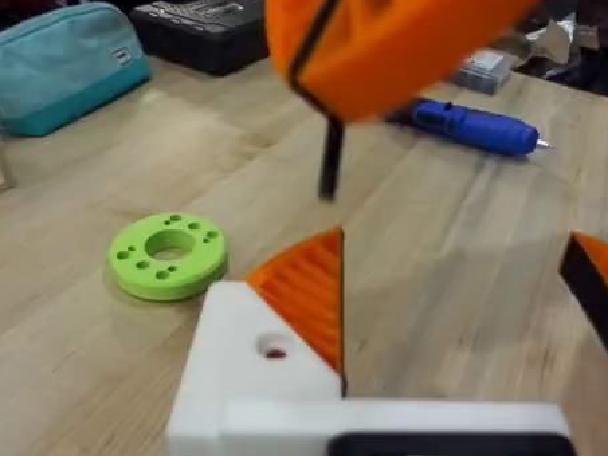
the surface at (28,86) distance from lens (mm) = 528
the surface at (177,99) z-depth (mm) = 648
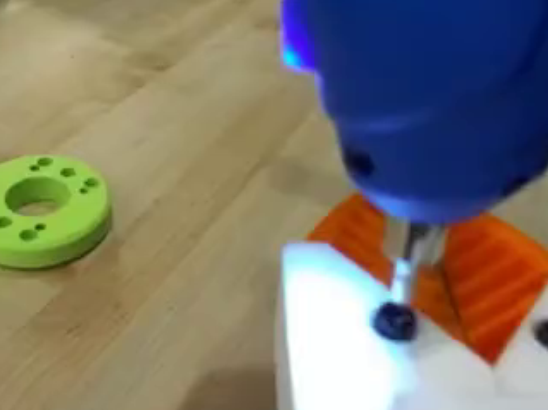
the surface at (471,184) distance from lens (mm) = 104
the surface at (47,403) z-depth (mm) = 302
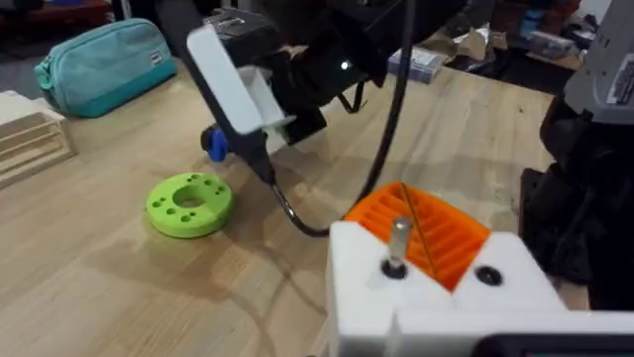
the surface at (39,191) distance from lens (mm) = 396
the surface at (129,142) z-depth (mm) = 488
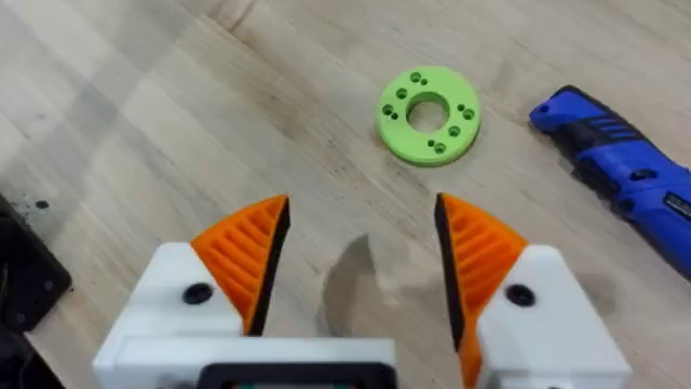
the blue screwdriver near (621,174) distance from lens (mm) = 293
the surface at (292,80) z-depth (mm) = 392
